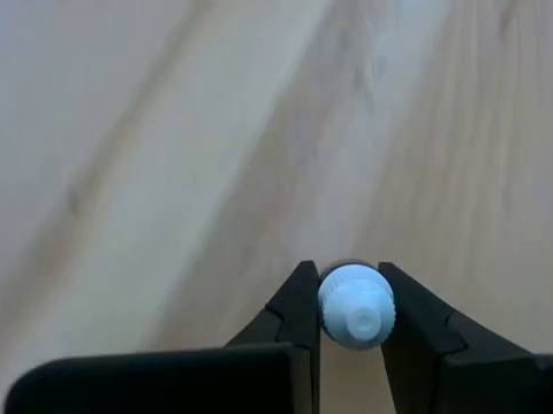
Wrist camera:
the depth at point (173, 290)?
Approximately 4.8 in.
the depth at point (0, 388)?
Approximately 4.5 in.
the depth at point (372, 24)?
Approximately 5.8 in.
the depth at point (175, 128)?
Approximately 5.4 in.
